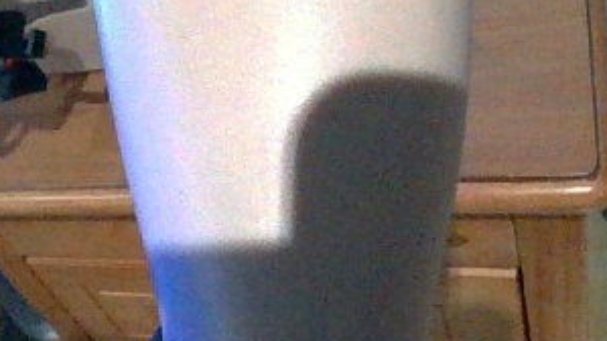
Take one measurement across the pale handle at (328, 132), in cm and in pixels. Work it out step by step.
True span ≈ 3.1 cm
Edges: (123, 150), (463, 121)
Apparent span = sqrt((463 - 123)^2 + (150 - 121)^2) = 341 px
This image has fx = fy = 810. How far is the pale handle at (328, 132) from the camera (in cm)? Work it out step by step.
Depth = focal length * true span / apparent span = 810 * 3.1 / 341 = 7.4 cm
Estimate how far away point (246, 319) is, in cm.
6.7
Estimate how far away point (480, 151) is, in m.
0.46
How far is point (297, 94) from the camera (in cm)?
6.7
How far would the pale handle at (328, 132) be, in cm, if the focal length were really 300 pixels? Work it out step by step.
Depth = focal length * true span / apparent span = 300 * 3.1 / 341 = 2.7 cm
